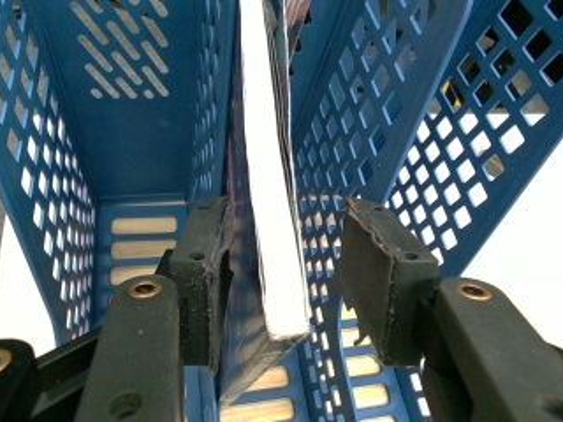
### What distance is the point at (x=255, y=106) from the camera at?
86 mm

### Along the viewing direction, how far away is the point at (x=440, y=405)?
68 mm

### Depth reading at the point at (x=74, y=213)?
244 mm

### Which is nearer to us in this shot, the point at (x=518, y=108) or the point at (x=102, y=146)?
the point at (x=518, y=108)

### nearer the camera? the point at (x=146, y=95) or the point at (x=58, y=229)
the point at (x=58, y=229)

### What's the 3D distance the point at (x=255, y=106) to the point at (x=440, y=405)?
69 mm

